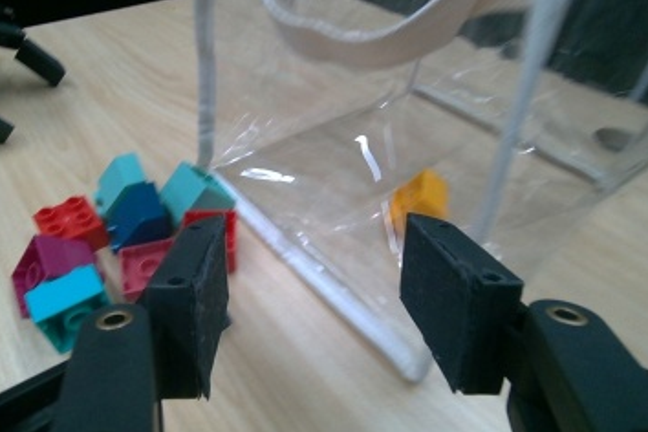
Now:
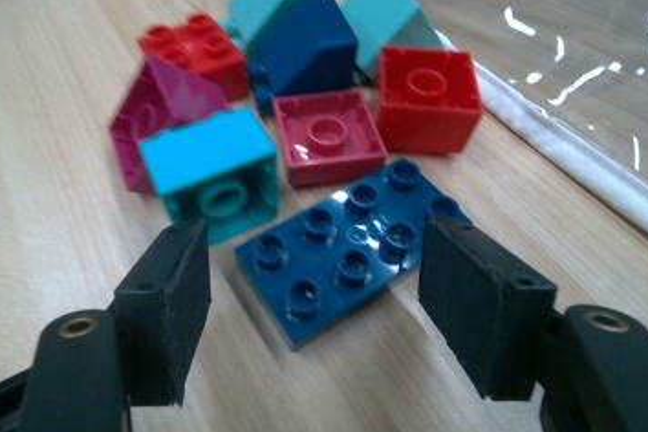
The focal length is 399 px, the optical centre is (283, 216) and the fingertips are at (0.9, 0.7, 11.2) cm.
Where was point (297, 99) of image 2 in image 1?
[133, 248]
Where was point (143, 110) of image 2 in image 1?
[32, 268]
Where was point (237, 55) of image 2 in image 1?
[96, 222]
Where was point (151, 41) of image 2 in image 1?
[39, 218]
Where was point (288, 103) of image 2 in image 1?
[127, 251]
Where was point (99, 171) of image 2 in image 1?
[5, 305]
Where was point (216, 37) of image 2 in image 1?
[83, 212]
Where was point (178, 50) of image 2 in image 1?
[57, 224]
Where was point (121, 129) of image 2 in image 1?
[21, 276]
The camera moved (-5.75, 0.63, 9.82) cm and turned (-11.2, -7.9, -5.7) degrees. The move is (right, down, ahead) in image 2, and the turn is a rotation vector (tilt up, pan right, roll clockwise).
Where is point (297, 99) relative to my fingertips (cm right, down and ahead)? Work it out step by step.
Same point in image 1: (133, 248)
Lens distortion: small
Corrected for the turn = (133, 248) rotated by (11.2, 7.9, 5.7) degrees = (194, 158)
Disparity in x = 194 − 297 = -103 px
Pixels from centre = 194 − 283 = -89 px
Depth = (focal length × move right − pixels from centre × move ahead) / disparity = (399 × (-5.75) − (-89) × 9.82) / (-103) = (-2294.25 − (-873.98)) / (-103) = -1420.27 / (-103) = 13.8 cm
Right of the camera = (x − centre x) × depth / focal length = (297 − 283) × 13.8 / 399 = 0.5 cm
Down from the camera = (y − centre y) × depth / focal length = (99 − 216) × 13.8 / 399 = -4.0 cm
From the fingertips = (right, down, depth) − fingertips = (0.5, -4.0, 13.8) − (0.9, 0.7, 11.2) = (-0.4, -4.7, 2.6) cm
If I closed now, would that point be between the fingertips? no
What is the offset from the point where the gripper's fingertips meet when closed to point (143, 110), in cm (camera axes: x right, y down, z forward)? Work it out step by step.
Same point in image 1: (32, 268)
Lens distortion: small
Corrected for the turn = (32, 268) rotated by (11.2, 7.9, 5.7) degrees = (103, 168)
Disparity in y = 168 − 110 = 58 px
Pixels from centre = 168 − 216 = -48 px
Depth = (focal length × move down − pixels from centre × move ahead) / disparity = (399 × 0.63 − (-48) × 9.82) / 58 = (251.37 − (-471.36)) / 58 = 722.73 / 58 = 12.5 cm
Right of the camera = (x − centre x) × depth / focal length = (143 − 283) × 12.5 / 399 = -4.4 cm
Down from the camera = (y − centre y) × depth / focal length = (110 − 216) × 12.5 / 399 = -3.3 cm
From the fingertips = (right, down, depth) − fingertips = (-4.4, -3.3, 12.5) − (0.9, 0.7, 11.2) = (-5.3, -4.0, 1.3) cm
If I closed now, would that point be between the fingertips? no
